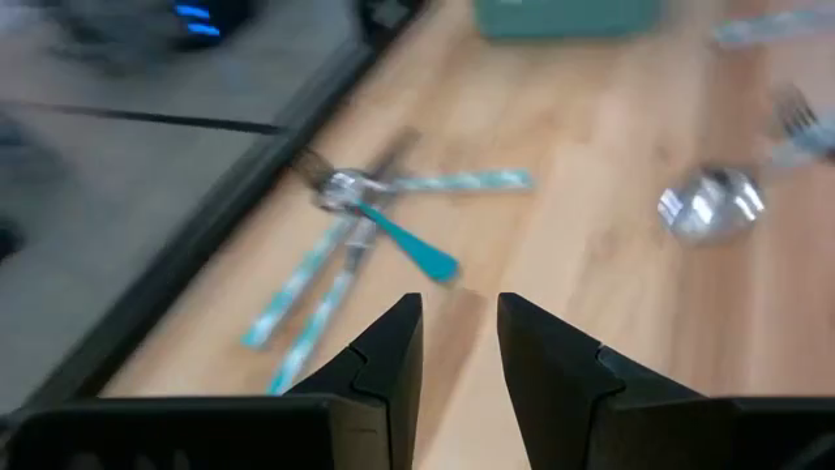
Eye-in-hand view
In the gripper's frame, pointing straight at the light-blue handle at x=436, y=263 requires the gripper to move down.
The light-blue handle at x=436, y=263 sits 7 inches from the gripper's fingertips.
